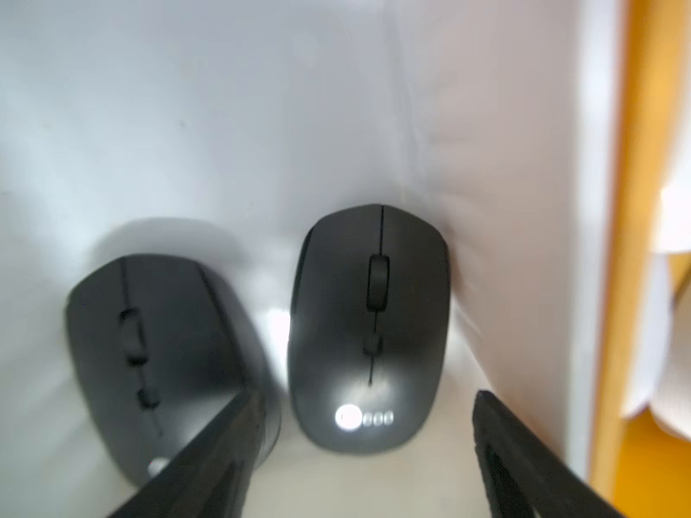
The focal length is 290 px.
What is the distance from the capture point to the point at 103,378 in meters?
0.110

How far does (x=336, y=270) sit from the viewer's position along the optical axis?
96 millimetres

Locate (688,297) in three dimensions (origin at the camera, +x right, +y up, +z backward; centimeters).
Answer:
(15.3, -1.6, -11.7)

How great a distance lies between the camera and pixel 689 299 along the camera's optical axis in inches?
4.59

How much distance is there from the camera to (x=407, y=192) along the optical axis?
0.109 metres

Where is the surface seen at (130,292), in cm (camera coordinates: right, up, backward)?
(-7.2, -1.0, -10.6)

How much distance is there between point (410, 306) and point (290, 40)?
0.090 meters

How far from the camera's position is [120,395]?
0.111 m

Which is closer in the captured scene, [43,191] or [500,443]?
[500,443]

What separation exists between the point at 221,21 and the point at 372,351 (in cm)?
11.0

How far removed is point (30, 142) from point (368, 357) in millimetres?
128

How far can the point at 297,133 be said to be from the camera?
10.3cm

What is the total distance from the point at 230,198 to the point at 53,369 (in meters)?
0.105

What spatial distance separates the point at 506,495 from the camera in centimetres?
7.8

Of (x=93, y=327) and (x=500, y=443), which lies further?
(x=93, y=327)

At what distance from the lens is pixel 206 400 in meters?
0.111

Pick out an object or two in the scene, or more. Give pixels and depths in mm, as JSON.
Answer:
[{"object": "white bin", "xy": [228, 112], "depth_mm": 100}, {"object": "sharper black mouse", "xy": [369, 326], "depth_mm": 97}, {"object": "blurred black mouse", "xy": [161, 358], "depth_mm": 108}]
